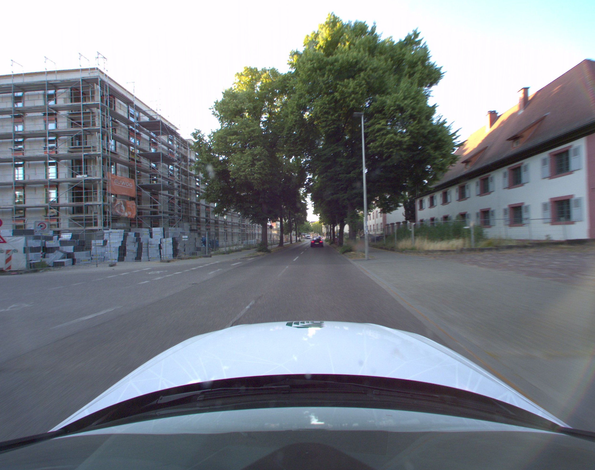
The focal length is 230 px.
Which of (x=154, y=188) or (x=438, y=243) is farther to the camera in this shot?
(x=154, y=188)

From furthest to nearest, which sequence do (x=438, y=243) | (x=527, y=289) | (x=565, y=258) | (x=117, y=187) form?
(x=117, y=187) → (x=438, y=243) → (x=565, y=258) → (x=527, y=289)

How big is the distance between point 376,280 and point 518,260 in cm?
682

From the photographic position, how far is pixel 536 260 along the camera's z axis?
347 inches

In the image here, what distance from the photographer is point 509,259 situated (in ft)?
31.7

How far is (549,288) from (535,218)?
15.2m

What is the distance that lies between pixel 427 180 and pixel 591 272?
15058 mm

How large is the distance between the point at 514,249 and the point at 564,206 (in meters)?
8.08

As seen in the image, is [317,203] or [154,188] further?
[317,203]

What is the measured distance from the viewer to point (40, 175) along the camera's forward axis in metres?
20.7

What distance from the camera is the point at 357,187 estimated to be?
17.8m

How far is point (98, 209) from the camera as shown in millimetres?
20031

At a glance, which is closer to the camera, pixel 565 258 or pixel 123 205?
pixel 565 258

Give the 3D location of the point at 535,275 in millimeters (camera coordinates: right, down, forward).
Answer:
(6804, 1148, 6505)

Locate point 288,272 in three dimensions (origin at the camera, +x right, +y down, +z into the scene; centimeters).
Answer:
(-37, 154, 963)

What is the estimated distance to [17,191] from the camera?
20.8m

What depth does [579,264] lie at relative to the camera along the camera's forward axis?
7336 millimetres

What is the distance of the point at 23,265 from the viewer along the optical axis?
41.1 feet

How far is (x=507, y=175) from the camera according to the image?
709 inches

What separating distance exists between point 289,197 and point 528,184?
2375 cm

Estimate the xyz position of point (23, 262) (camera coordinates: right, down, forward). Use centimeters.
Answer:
(-1448, 142, 1257)

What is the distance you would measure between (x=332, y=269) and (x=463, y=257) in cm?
680

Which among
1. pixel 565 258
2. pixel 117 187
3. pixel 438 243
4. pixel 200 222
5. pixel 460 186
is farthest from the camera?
pixel 200 222
